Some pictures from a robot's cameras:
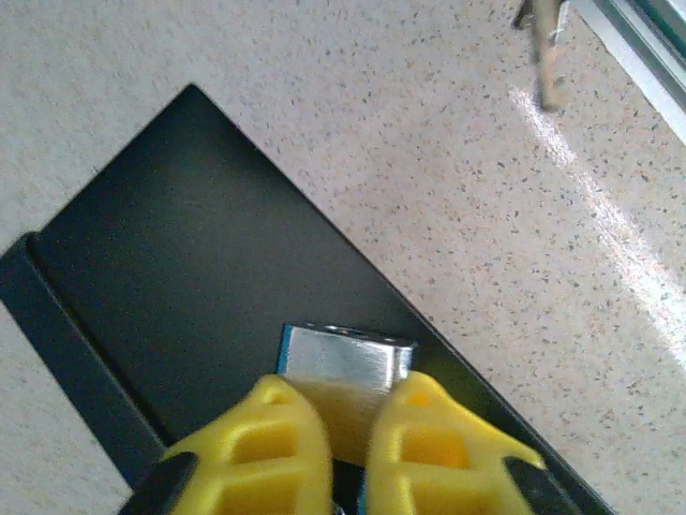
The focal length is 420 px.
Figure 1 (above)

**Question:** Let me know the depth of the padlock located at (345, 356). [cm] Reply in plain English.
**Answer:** Its depth is about 10.3 centimeters.

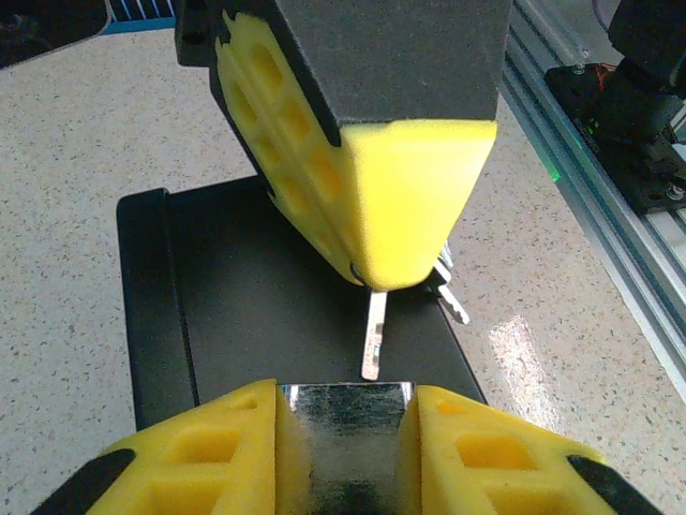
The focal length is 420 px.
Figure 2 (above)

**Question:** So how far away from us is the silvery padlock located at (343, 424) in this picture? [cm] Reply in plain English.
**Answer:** Maybe 8.1 centimeters.

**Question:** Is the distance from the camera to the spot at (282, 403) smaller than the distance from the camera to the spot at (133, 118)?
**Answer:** yes

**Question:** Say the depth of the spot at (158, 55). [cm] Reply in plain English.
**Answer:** The camera is 48.9 centimeters from the spot at (158, 55).

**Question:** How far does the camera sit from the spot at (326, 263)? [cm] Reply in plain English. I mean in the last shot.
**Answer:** Roughly 12.2 centimeters from the viewpoint.

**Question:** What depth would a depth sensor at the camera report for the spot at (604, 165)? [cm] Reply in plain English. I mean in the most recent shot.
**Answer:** I'd say 39.4 centimeters.

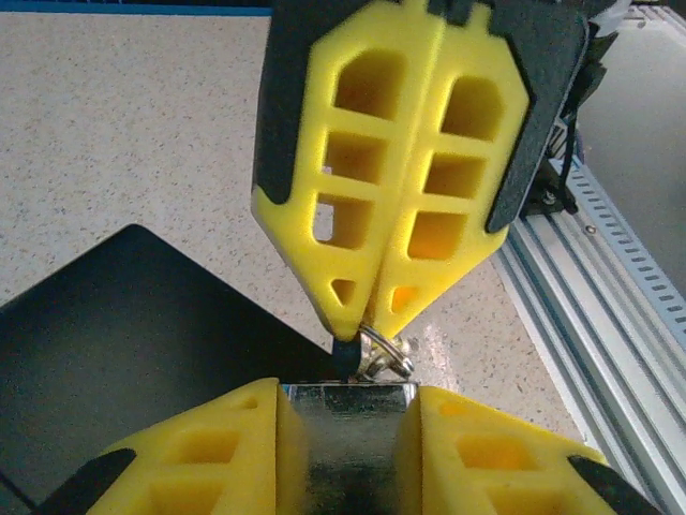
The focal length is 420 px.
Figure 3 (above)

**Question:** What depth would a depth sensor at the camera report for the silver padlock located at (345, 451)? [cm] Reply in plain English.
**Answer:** It's 8.1 centimeters away.

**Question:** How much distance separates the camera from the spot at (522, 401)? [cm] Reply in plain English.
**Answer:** Looks like 30.9 centimeters.

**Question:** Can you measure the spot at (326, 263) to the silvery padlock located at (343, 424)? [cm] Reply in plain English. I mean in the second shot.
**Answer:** It's about 5.1 centimeters.

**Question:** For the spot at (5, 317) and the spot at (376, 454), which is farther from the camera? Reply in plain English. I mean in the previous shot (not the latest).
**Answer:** It's the spot at (5, 317).

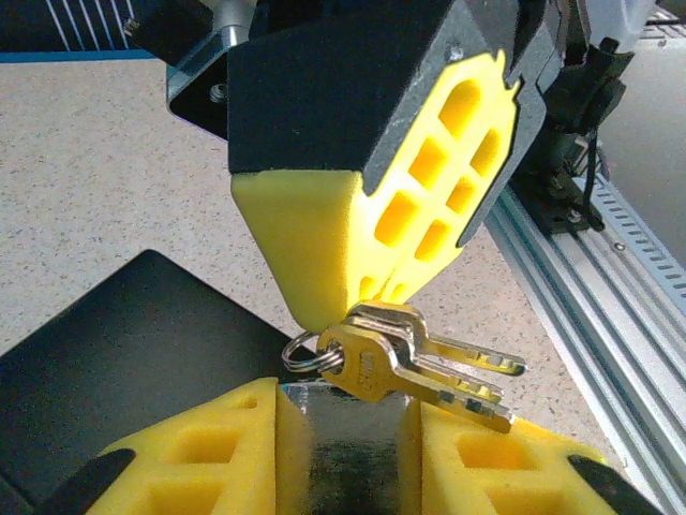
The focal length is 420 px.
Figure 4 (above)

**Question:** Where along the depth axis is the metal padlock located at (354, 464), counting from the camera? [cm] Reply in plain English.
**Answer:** 8.0 centimeters or so.

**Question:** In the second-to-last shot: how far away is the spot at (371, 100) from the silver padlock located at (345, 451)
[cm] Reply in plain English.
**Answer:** That's roughly 6.6 centimeters.

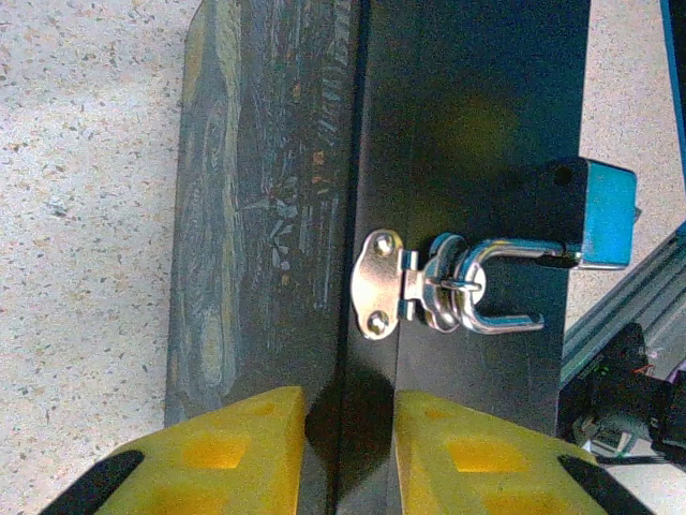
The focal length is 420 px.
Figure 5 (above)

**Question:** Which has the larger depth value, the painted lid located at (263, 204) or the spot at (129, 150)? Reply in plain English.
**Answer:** My answer is the spot at (129, 150).

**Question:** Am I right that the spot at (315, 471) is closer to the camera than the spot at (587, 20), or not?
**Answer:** yes

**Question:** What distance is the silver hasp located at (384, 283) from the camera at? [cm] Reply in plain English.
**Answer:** It's about 8.5 centimeters away.

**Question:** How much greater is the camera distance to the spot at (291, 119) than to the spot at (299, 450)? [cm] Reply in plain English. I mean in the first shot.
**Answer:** 23.7 centimeters, approximately.

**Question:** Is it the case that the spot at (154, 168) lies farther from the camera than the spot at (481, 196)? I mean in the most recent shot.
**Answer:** yes

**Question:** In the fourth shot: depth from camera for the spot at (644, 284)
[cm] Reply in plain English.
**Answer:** Maybe 38.5 centimeters.

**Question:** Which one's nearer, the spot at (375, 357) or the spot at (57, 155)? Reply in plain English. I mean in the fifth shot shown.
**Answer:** The spot at (375, 357) is nearer.

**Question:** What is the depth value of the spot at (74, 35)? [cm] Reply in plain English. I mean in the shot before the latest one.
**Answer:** Its depth is about 54.8 centimeters.

